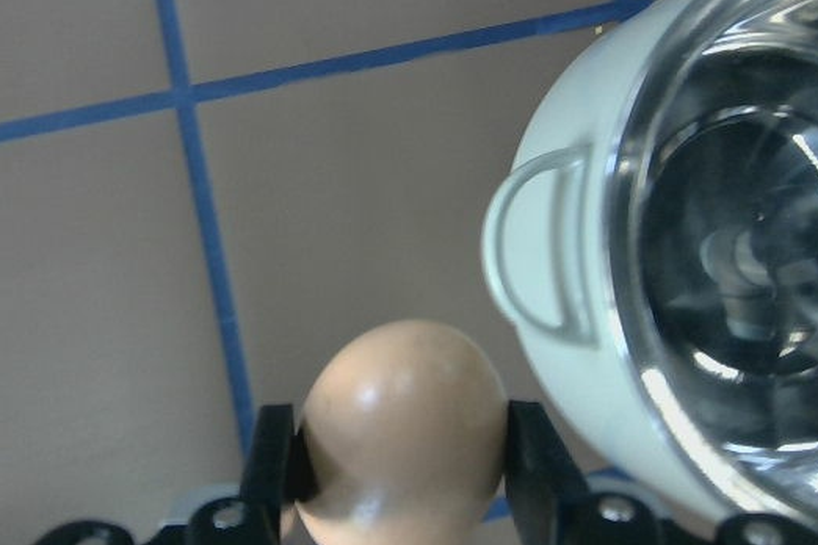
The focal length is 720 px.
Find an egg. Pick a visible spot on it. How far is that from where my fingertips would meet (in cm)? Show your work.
Where the fingertips would meet: pixel (398, 447), depth ≈ 16.0 cm
Egg: pixel (403, 418), depth ≈ 14.0 cm
Forward = object depth - fingertip depth = 14.0 - 16.0 = -2.0 cm
Right of the fingertips ≈ -0.1 cm
Down from the fingertips ≈ -1.3 cm
Total distance = √(forward² + right² + down²) = √((-2.0)² + (-0.1)² + (-1.3)²) = 2.4 cm
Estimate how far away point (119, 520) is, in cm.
35.9
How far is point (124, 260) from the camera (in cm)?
36.8
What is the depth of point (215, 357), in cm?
36.8
